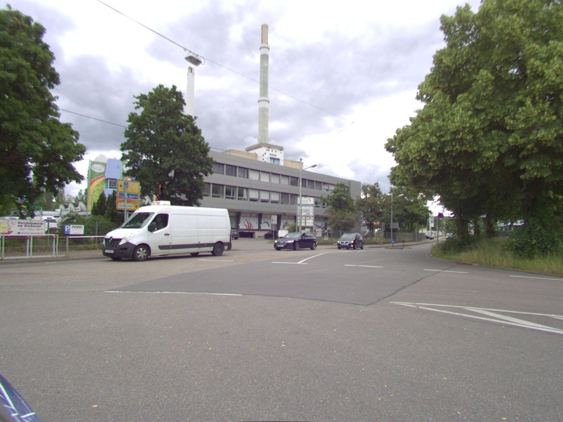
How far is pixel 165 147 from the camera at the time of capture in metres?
24.0

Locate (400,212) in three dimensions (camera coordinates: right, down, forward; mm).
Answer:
(24635, 270, 73317)

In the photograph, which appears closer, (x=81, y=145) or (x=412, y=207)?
(x=81, y=145)

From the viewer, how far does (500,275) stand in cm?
1226

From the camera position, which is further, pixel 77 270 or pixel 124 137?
pixel 124 137

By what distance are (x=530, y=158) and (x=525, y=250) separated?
13.4ft

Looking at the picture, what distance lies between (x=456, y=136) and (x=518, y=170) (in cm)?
352

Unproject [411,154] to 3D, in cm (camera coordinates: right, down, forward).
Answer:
(607, -256, 1652)

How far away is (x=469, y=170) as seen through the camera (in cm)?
1953

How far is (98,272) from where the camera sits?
420 inches

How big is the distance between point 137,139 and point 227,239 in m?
11.9

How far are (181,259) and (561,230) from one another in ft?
57.4

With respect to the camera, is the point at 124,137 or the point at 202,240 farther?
the point at 124,137

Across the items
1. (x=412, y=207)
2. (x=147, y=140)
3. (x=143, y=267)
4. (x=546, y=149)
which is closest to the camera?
(x=143, y=267)

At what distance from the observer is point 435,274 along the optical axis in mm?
11739

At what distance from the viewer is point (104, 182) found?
3470 centimetres

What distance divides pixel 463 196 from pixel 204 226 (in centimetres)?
1626

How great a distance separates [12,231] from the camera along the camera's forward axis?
17061 millimetres

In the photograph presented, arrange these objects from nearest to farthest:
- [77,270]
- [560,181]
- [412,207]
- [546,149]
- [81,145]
1. [77,270]
2. [546,149]
3. [560,181]
4. [81,145]
5. [412,207]

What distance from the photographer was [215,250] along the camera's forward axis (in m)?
17.4

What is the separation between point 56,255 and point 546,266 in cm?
2020

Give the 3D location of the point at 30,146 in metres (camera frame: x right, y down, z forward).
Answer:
(-11.92, -2.96, 16.47)

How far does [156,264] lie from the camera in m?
13.1
